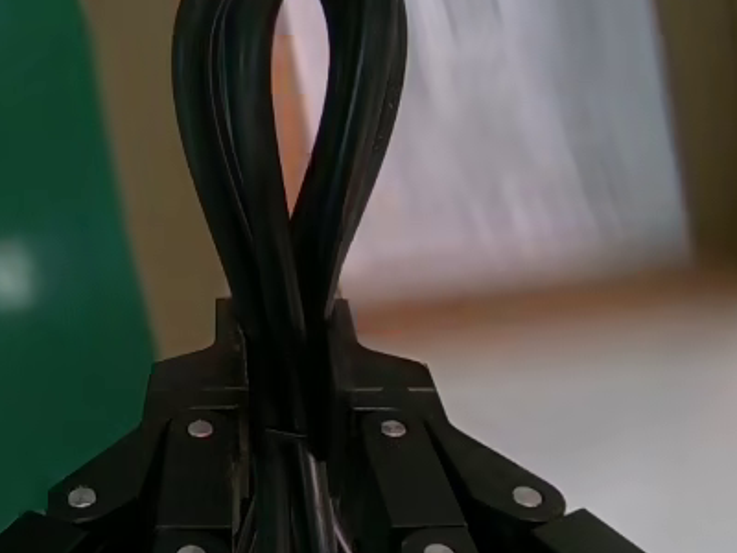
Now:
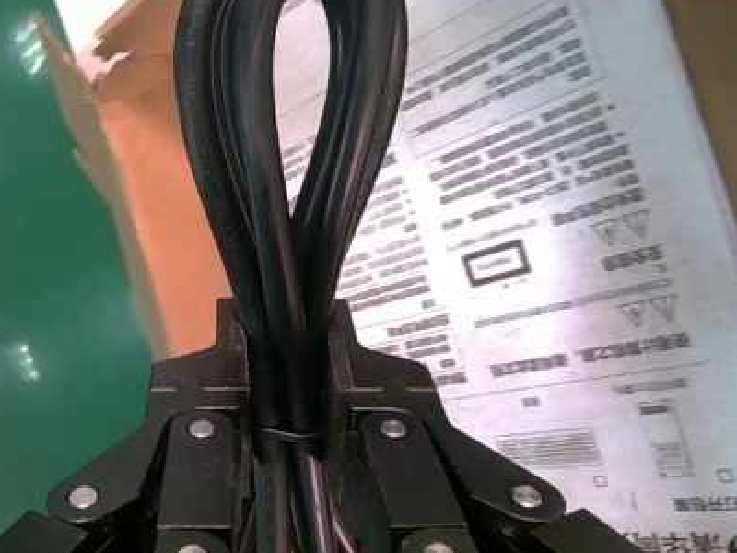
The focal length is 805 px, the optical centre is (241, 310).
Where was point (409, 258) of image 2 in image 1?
hidden
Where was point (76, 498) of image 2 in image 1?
on the gripper
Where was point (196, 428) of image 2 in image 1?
on the gripper
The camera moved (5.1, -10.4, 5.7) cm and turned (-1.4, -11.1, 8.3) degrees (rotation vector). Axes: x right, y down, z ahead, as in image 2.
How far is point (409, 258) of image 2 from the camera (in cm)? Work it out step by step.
In image 1: hidden, so can't triangulate
Depth by eye ~ 25.9 cm
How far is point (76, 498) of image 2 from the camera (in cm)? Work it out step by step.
In image 1: it moves with the camera, so can't triangulate
Depth by eye ~ 10.6 cm
